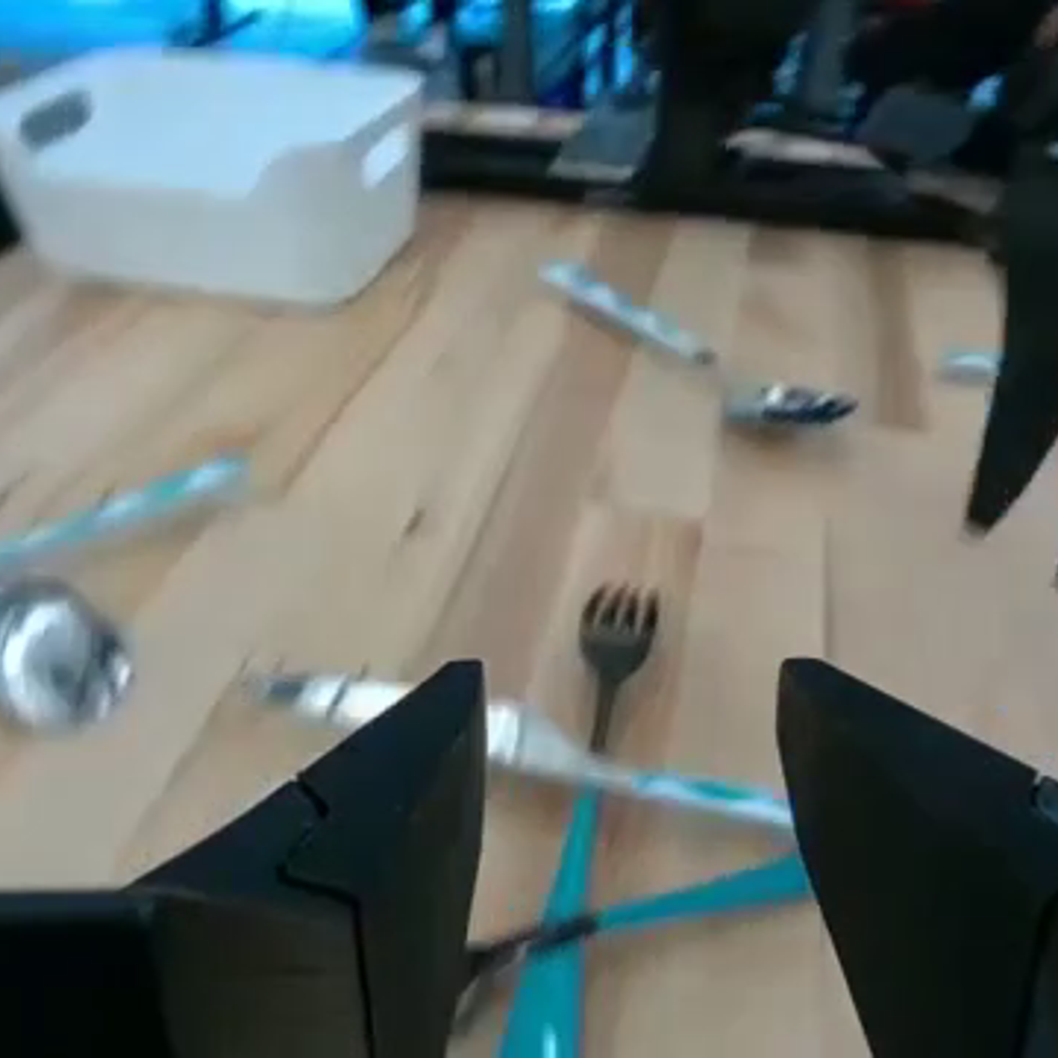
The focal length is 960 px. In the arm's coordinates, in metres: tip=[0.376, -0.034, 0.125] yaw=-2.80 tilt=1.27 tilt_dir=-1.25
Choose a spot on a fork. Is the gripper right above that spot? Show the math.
Fork: pixel (618, 618)
Spot straight below the gripper: below the image
Gap right in the image ~ 0.018 m
Gap up in the image ~ 0.144 m
Image right, in the arm's axes = (cos(yaw), sin(yaw)) = (cos(-2.80), sin(-2.80)) = (-0.942, -0.335)
Image up, in the arm's axes = (-sin(yaw), cos(yaw)) = (0.335, -0.942)
Move = gap right * image right + gap up * image up = 0.018 * (-0.942, -0.335) + 0.144 * (0.335, -0.942) = (0.031, -0.142) m
New position = tip + move = (0.376, -0.034) + (0.031, -0.142) = (0.407, -0.176) m
Distance to move = sqrt(0.031**2 + (-0.142)**2) = 0.145 m
Lined up (within 0.02 m)? 0.145 >= 0.02, so no
